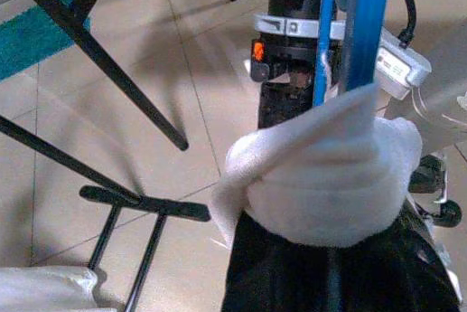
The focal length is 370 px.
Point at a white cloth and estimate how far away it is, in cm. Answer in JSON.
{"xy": [321, 178], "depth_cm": 5.9}
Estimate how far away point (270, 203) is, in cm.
6.1
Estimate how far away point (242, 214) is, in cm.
6.8
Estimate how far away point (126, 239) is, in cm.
91.6
